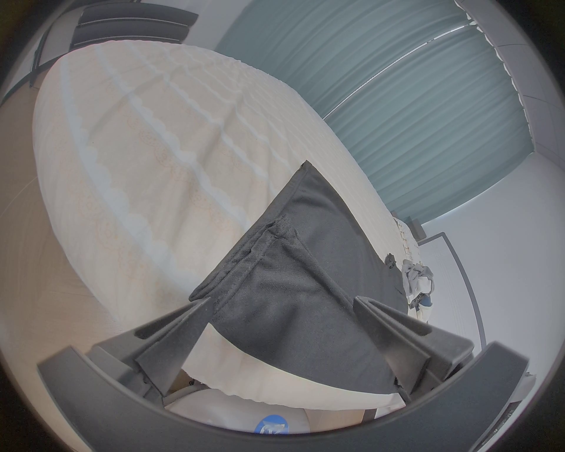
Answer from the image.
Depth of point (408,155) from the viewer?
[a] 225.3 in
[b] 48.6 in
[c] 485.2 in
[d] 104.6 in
b
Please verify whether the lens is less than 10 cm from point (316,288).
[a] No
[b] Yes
a
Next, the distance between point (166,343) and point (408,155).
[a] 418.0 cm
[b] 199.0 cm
b
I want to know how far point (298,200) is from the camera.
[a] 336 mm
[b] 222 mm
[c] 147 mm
b
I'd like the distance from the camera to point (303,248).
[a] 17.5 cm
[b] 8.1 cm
a
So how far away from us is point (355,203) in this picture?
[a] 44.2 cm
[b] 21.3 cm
a
